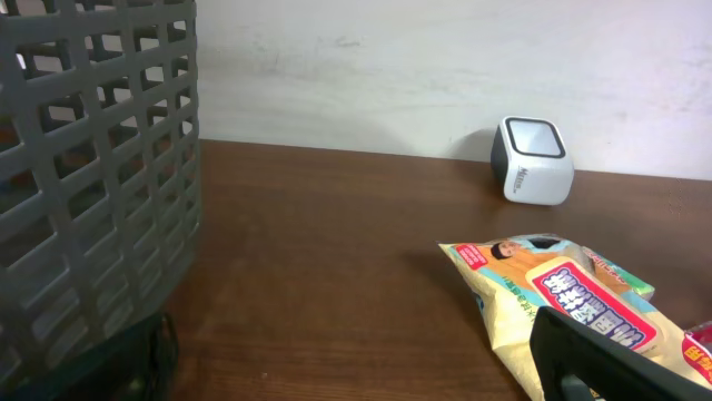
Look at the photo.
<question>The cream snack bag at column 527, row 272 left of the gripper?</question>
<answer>No.</answer>
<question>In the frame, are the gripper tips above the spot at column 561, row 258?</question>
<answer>No.</answer>
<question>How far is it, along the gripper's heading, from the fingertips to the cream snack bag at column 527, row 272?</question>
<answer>18.1 centimetres forward.</answer>
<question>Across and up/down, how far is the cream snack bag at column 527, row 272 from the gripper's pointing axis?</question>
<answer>14.8 centimetres right, then 11.9 centimetres down.</answer>
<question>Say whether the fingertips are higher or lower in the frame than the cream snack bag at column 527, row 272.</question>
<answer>Lower.</answer>
